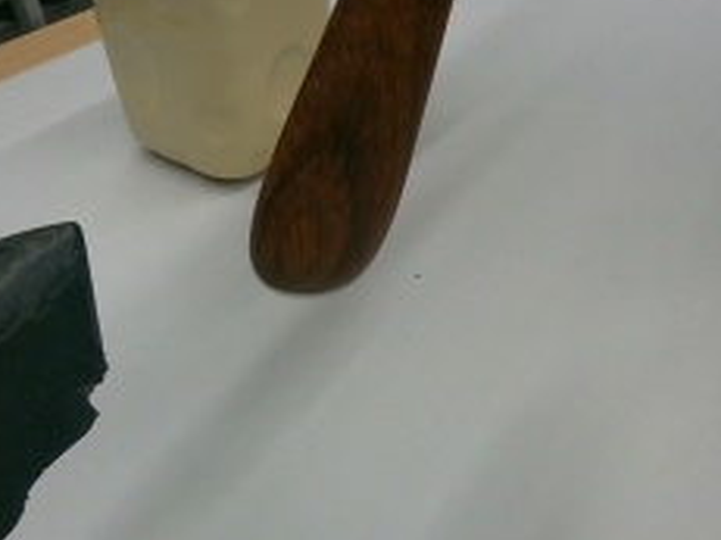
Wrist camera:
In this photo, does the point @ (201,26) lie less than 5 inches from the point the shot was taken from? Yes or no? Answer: no
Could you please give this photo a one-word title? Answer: Tabletop
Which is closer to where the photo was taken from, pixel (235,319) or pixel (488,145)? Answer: Comparing pixel (235,319) and pixel (488,145), the smaller distance from the camera belongs to pixel (235,319).
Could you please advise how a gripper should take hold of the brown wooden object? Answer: Gently, across its narrow sides
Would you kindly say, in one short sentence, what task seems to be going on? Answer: A gripper seems to be near a brown wooden object on a white surface, perhaps to pick it up.
